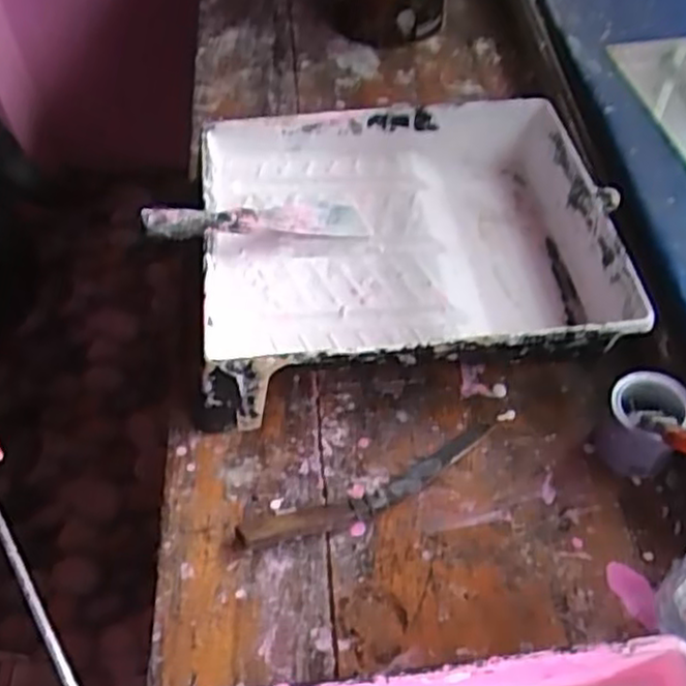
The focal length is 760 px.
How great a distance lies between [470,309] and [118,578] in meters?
0.97

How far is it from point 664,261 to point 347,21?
541 millimetres

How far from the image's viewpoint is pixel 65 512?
55.68 inches

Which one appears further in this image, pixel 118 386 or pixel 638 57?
pixel 118 386

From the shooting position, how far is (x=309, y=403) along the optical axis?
621 millimetres

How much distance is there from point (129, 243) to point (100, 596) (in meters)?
0.81

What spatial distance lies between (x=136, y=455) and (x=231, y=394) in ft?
3.39

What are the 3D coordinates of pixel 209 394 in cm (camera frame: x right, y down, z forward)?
(-10.1, 3.9, 57.5)

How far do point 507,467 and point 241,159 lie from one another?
394mm

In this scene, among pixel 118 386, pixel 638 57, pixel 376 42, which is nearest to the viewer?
pixel 376 42

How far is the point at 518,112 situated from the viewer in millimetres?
790

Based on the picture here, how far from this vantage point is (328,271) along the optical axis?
66.2 centimetres

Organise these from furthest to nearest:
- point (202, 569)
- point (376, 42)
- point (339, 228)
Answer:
point (376, 42) > point (339, 228) > point (202, 569)

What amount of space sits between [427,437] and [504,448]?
0.198 ft

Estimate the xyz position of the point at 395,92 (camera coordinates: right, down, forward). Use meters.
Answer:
(0.064, -0.302, 0.915)

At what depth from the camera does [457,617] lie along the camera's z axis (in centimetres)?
51.1

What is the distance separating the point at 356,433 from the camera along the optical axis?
1.976 ft

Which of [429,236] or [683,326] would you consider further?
[429,236]

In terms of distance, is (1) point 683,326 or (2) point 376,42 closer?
(1) point 683,326

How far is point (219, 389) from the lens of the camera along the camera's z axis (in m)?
0.57

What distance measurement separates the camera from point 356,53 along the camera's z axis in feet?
3.20

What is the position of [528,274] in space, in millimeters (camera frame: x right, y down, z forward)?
(172, -64, 706)

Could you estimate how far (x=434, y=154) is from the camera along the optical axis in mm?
784
